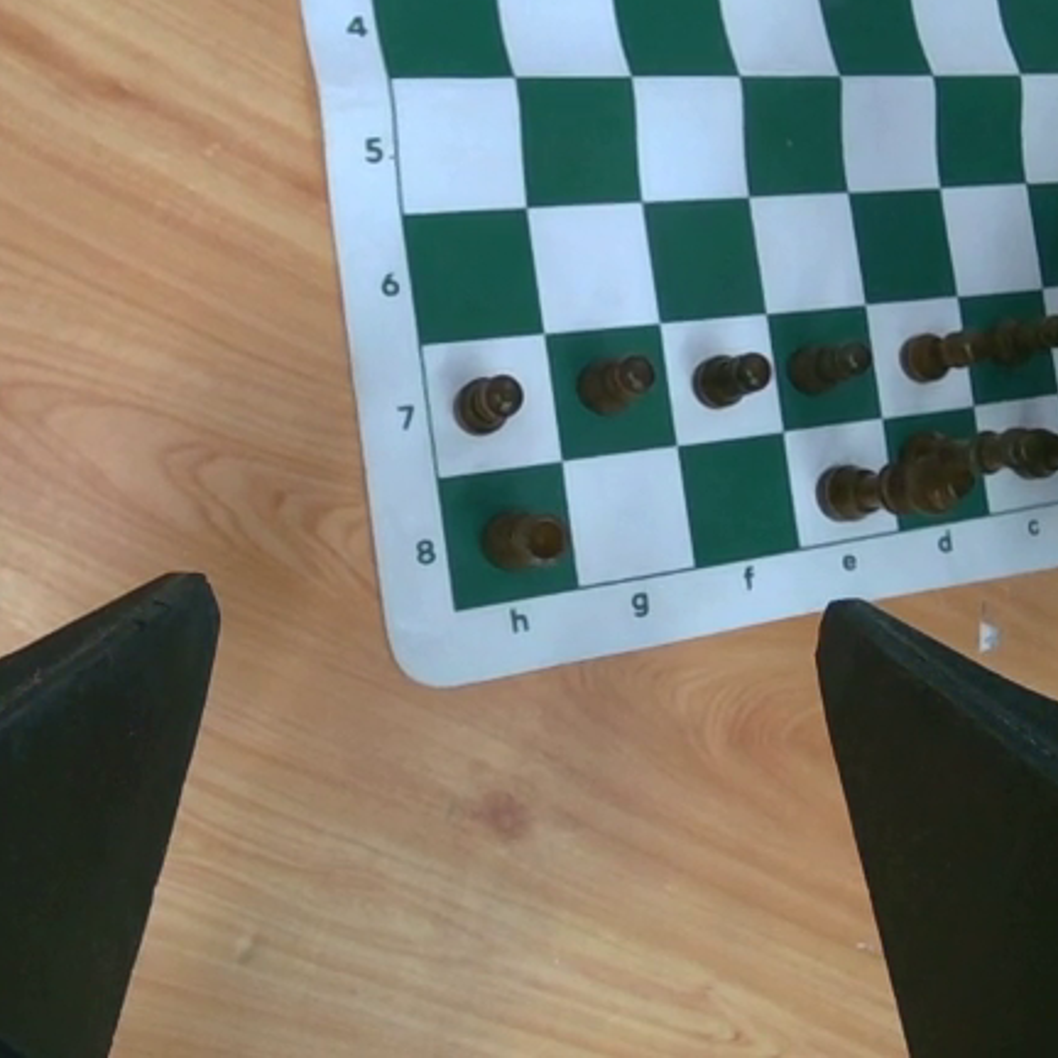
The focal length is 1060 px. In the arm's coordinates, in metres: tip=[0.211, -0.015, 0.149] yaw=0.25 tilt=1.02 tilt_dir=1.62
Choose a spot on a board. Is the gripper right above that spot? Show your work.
Board: at (745, 116)
Where the gripper would land: (352, 604)
Offset right in the picture ≈ 0.116 m
Offset up in the picture ≈ 0.153 m
Picture right, in the arm's axes = (cos(yaw), sin(yaw)) = (cos(0.25), sin(0.25)) = (0.969, 0.247)
Picture up, in the arm's axes = (-sin(yaw), cos(yaw)) = (-0.247, 0.969)
Move = offset right · picture right + offset up · picture up = 0.116 · (0.969, 0.247) + 0.153 · (-0.247, 0.969) = (0.075, 0.177) m
Goal = tip + move = (0.211, -0.015) + (0.075, 0.177) = (0.286, 0.162) m
Length of the move = √(0.075² + 0.177²) = 0.192 m
Lined up (within 0.02 m)? 0.192 ≥ 0.02, so no
